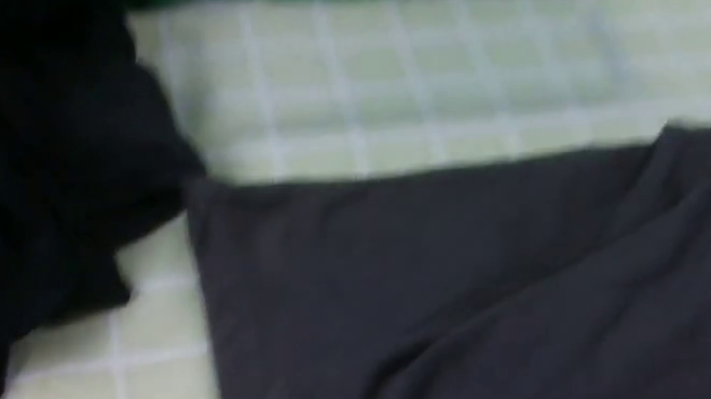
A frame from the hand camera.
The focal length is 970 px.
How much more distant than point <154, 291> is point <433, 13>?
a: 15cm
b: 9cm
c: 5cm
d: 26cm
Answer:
a
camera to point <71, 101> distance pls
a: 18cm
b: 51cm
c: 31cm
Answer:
b
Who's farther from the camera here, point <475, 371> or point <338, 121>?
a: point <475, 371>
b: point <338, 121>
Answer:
b
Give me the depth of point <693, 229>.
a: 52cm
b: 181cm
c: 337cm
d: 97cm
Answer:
a
